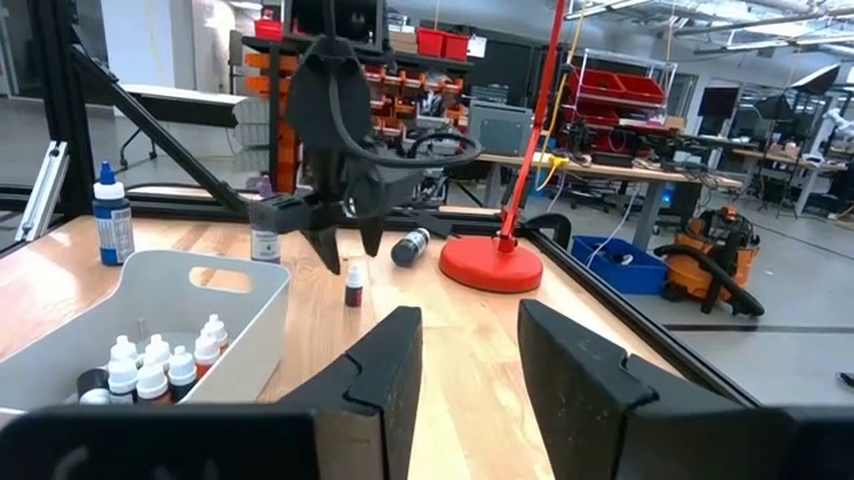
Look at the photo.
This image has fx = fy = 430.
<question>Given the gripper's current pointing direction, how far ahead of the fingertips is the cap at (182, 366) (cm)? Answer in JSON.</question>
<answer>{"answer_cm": 15}</answer>
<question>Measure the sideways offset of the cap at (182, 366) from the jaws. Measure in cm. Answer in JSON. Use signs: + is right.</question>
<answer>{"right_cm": -18}</answer>
